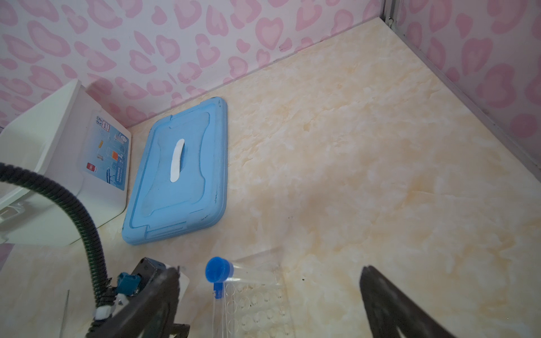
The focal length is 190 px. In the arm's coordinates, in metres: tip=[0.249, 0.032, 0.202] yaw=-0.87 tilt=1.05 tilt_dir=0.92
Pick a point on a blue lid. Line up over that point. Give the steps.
Blue lid: pixel (177, 202)
Spot straight below the gripper: (317, 285)
Offset right in the picture ≈ -0.259 m
Offset up in the picture ≈ 0.140 m
Picture right, in the arm's axes = (cos(yaw), sin(yaw)) = (cos(-0.87), sin(-0.87)) = (0.645, -0.764)
Picture up, in the arm's axes = (-sin(yaw), cos(yaw)) = (0.764, 0.645)
Move = offset right * picture right + offset up * picture up = -0.259 * (0.645, -0.764) + 0.140 * (0.764, 0.645) = (-0.060, 0.288) m
Target = tip + move = (0.249, 0.032) + (-0.060, 0.288) = (0.189, 0.320) m
Distance to move = sqrt((-0.060)^2 + 0.288^2) = 0.294 m
Lined up to begin with (within 0.02 m)? 0.294 >= 0.02, so no
